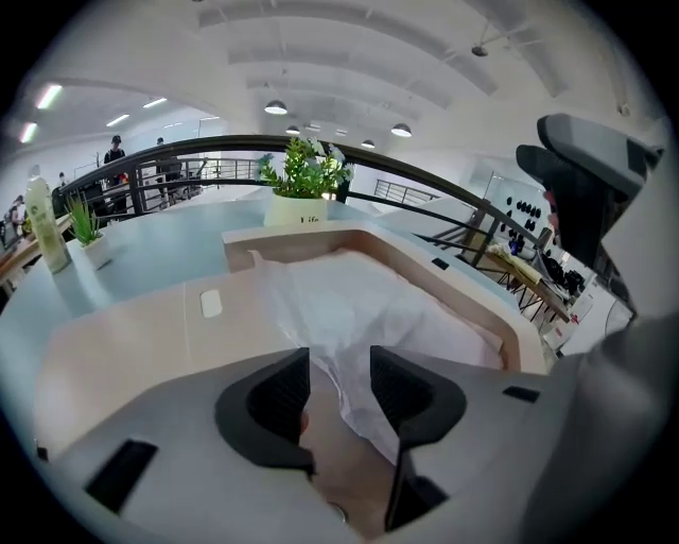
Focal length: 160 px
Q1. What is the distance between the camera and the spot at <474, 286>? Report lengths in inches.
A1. 6.6in

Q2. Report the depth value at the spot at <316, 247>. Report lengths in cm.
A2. 22.0cm

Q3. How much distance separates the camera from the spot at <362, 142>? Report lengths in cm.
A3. 476.8cm

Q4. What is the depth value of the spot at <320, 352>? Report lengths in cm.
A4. 11.7cm

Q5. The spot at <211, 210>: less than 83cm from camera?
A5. yes

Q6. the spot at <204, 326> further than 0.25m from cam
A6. no

